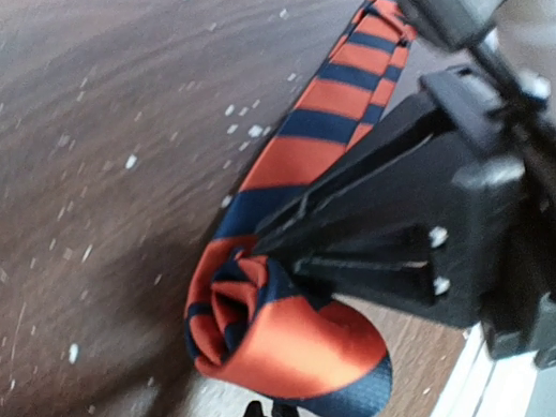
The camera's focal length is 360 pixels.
Question: Let me know the depth of point (47, 238). No need to be exact. Say it as you would aloud.
Answer: ten centimetres

Question: 30 centimetres: is point (206, 400) farther than that from the camera?
Answer: nope

Question: Quick check: how far is point (138, 360) from point (386, 73)? No need to be exact. Say it as you would aloud.
Answer: twenty-three centimetres

Question: how far point (435, 145) from point (47, 238)
No need to be exact. Say it as you would aloud.
Answer: twelve centimetres

Question: Depth comparison between point (138, 360) and point (440, 56): which is farther?
Answer: point (440, 56)

